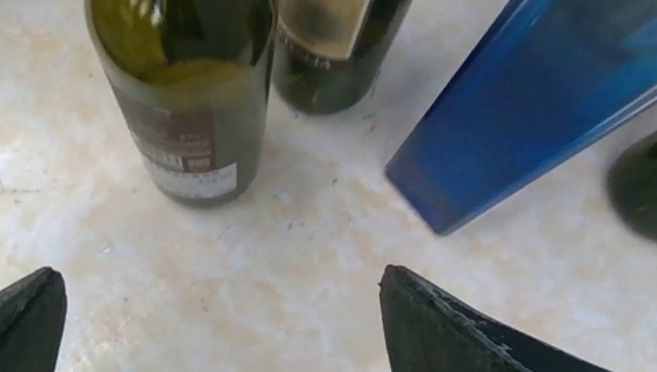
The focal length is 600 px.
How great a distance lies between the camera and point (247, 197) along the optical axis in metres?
0.390

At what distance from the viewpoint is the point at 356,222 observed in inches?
15.61

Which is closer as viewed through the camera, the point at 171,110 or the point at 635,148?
the point at 171,110

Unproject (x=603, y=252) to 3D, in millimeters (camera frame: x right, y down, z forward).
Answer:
(177, 44, 416)

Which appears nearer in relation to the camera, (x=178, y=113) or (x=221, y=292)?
(x=178, y=113)

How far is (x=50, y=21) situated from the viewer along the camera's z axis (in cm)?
40.6

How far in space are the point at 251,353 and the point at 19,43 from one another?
270 millimetres

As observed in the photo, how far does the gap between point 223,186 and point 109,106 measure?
0.392 feet

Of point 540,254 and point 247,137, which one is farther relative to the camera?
point 540,254

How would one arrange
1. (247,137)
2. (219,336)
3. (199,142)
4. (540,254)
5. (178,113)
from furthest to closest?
1. (540,254)
2. (219,336)
3. (247,137)
4. (199,142)
5. (178,113)

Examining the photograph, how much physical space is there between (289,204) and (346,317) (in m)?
0.081

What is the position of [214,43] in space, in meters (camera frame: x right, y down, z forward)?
(-0.041, -0.050, 0.207)

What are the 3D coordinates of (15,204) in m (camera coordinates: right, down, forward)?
(-0.205, 0.012, 0.365)

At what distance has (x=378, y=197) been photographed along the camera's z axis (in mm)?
403

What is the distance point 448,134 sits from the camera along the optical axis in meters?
0.312

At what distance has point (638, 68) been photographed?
0.203m

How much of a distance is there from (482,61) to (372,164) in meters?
0.162

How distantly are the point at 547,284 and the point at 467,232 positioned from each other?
0.194 ft

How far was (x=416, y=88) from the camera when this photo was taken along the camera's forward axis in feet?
1.416

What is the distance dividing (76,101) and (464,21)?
11.18 inches

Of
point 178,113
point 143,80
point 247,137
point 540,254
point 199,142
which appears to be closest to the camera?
point 143,80

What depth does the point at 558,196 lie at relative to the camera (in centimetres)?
42.3

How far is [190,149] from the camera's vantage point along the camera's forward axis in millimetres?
272
